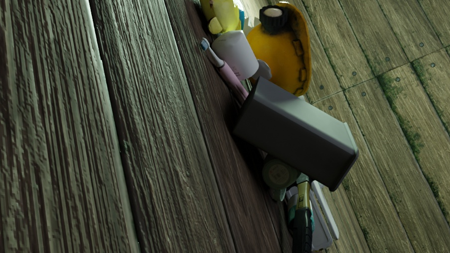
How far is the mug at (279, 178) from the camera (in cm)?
95.4
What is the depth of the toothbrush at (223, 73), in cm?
95.6
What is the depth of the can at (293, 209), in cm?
99.4
